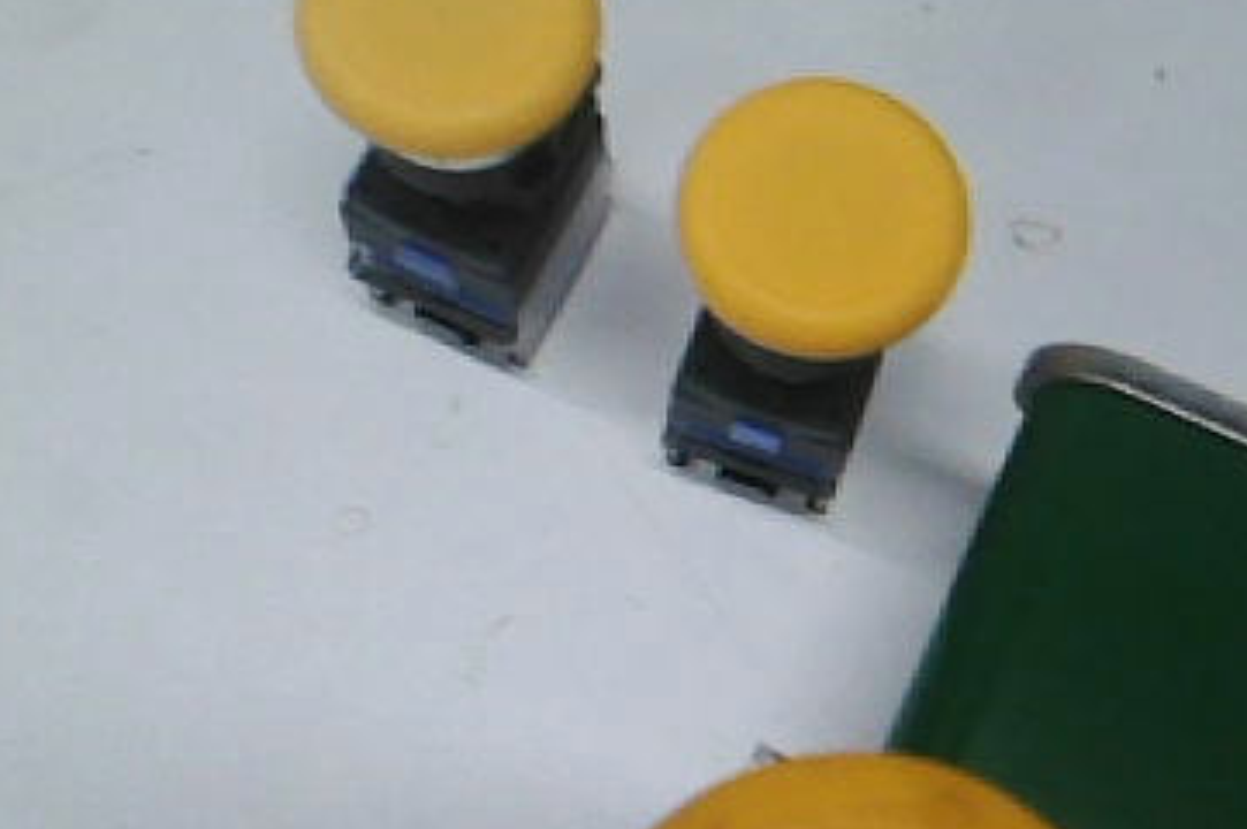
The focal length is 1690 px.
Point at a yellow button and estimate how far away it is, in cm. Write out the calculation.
Location: (450, 5)
Endpoints: (298, 22), (599, 22)
Apparent span = 599 − 298 = 301 px
Real span ≈ 3.8 cm
Distance from the camera = focal length × real span / apparent span = 1690 × 3.8 / 301 = 21.3 cm
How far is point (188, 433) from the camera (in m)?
0.276
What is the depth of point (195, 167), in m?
0.287
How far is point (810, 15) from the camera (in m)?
0.308
